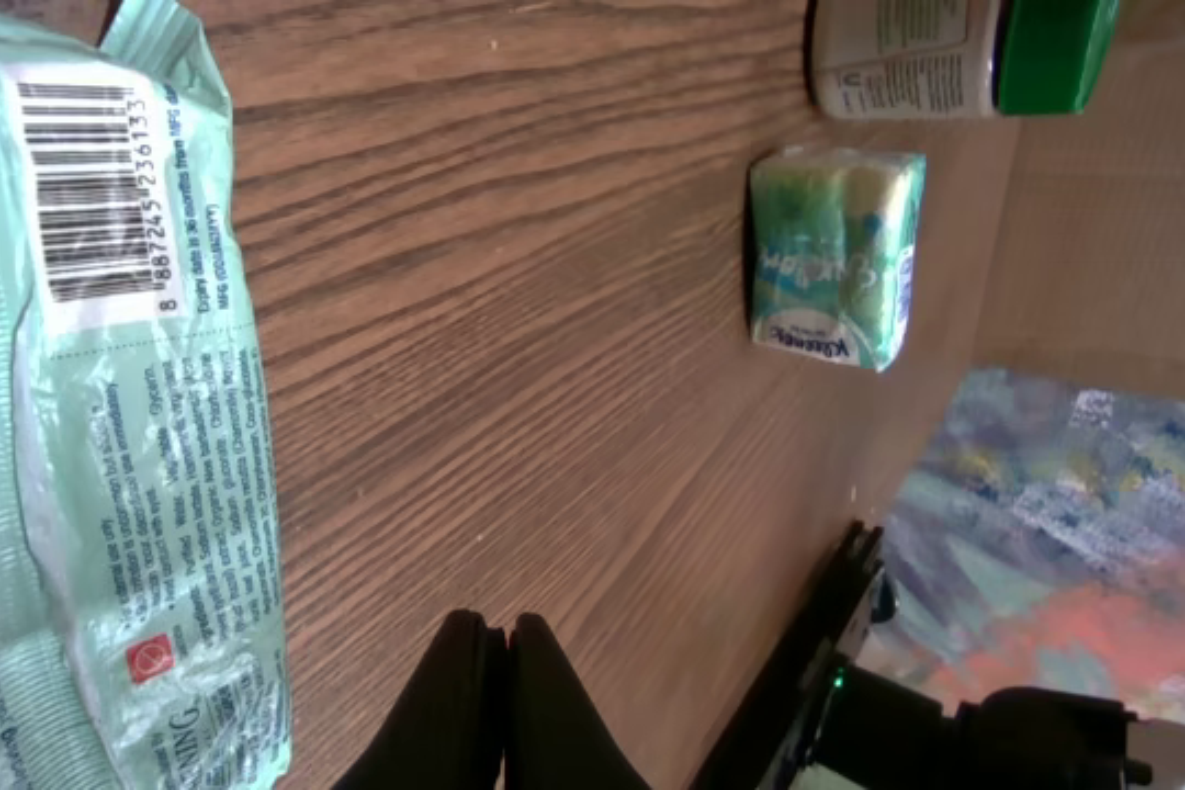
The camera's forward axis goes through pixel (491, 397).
Where is the barcode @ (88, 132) located with respect to the camera? Answer as x, y, z in metres, with axes x forward, y left, z up.
0.079, 0.045, 0.030
